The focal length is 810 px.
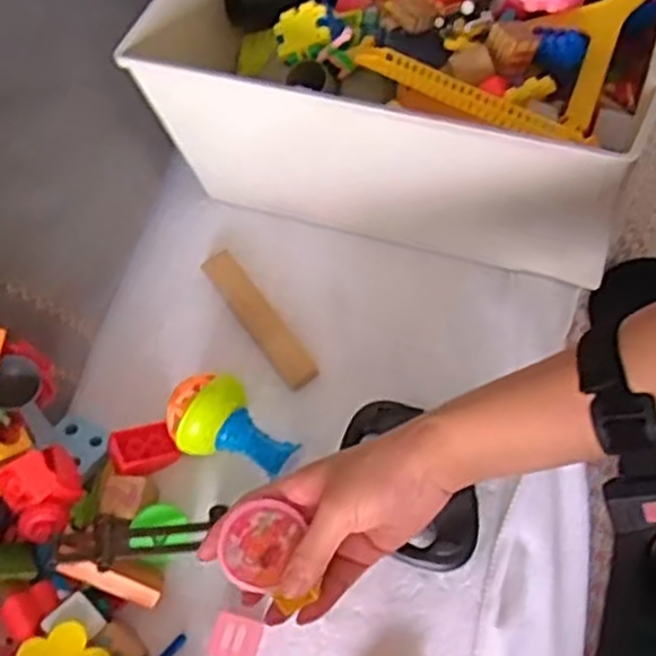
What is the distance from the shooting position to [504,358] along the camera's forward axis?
641 millimetres

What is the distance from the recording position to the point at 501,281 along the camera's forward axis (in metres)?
0.686

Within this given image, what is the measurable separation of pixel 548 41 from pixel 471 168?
131 millimetres

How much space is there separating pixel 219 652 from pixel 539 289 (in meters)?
0.371

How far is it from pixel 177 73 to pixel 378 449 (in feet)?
1.090

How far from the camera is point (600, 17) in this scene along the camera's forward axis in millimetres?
659

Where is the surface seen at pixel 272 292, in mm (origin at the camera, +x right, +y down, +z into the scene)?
(-46, -30, 703)

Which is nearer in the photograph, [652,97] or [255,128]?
[652,97]

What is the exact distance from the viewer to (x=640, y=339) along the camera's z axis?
0.397m

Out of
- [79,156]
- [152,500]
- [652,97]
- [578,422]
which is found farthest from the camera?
[79,156]

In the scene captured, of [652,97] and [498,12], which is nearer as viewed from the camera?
[652,97]

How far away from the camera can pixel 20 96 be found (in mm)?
693

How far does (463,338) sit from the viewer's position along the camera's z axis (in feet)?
2.163

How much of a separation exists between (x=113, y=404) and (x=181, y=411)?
0.090 metres

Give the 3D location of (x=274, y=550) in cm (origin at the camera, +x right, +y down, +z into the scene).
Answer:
(-3.0, 13.3, 49.7)

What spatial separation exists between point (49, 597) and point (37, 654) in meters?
0.042

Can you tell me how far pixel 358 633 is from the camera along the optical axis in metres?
0.569

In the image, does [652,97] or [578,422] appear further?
[652,97]

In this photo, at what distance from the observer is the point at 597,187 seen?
0.547m

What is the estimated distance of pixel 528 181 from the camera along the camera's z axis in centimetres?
57.6

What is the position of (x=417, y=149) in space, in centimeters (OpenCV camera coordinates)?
(6.6, -13.1, 59.0)

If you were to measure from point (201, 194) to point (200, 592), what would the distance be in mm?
350

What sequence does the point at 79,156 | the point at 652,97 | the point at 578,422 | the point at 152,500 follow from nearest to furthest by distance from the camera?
the point at 578,422
the point at 652,97
the point at 152,500
the point at 79,156
